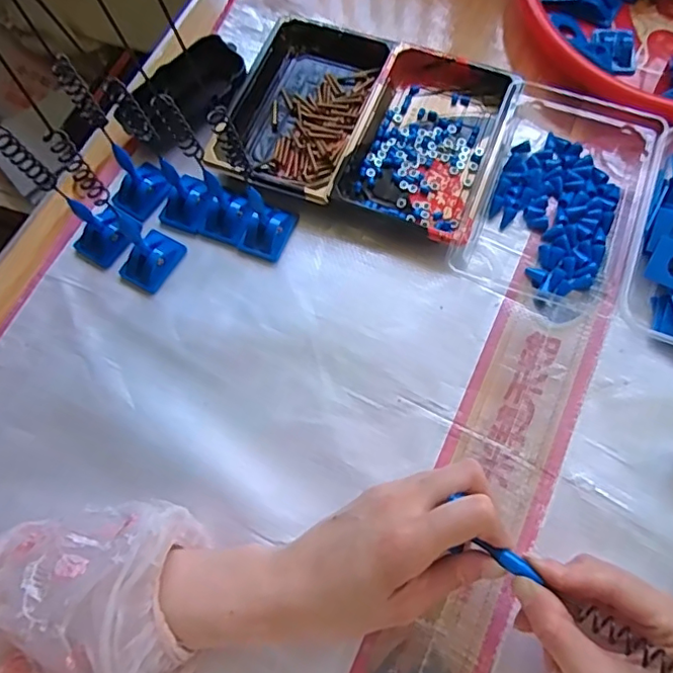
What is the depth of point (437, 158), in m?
0.43
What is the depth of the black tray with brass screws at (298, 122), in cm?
46.0
